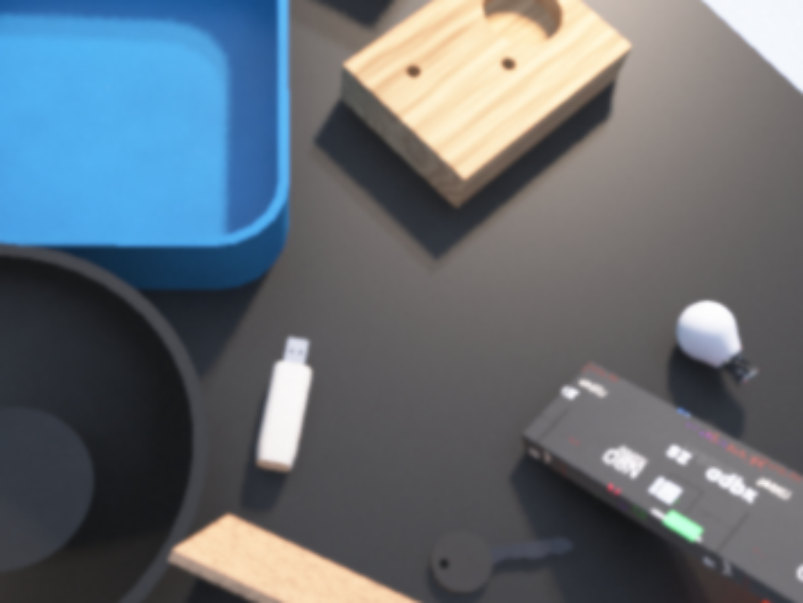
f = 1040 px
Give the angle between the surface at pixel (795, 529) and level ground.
about 26°
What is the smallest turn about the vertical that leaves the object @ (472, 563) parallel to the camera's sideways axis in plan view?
about 18°
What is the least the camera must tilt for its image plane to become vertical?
about 64°
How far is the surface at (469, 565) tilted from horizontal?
about 0°
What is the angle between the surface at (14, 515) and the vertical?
about 90°
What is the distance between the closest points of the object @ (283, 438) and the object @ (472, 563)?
about 6 centimetres
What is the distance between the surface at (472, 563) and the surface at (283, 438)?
about 9 centimetres
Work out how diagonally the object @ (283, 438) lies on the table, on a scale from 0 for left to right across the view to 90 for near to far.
about 82°
